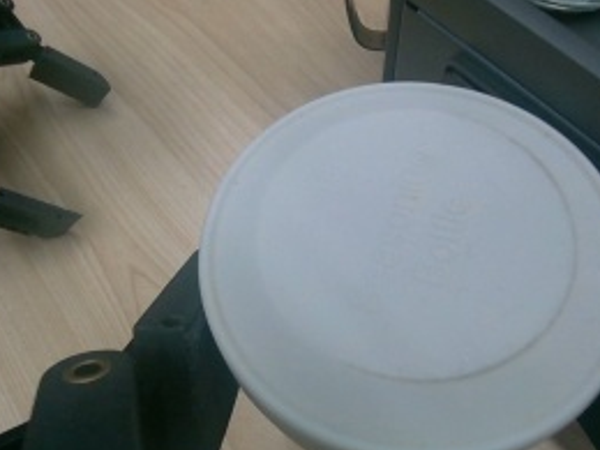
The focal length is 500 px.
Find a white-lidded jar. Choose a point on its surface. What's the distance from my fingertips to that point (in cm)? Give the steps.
Where the fingertips would meet: at (386, 275), depth ≈ 11.2 cm
White-lidded jar: at (418, 266), depth ≈ 7.2 cm
Forward = object depth − fingertip depth = 7.2 − 11.2 = -4.0 cm
Right of the fingertips ≈ 0.1 cm
Down from the fingertips ≈ -0.4 cm
Total distance = √(forward² + right² + down²) = √((-4.0)² + 0.1² + (-0.4)²) = 4.0 cm
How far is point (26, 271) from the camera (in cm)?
25.2
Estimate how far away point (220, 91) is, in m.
0.32
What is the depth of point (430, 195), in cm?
7.9
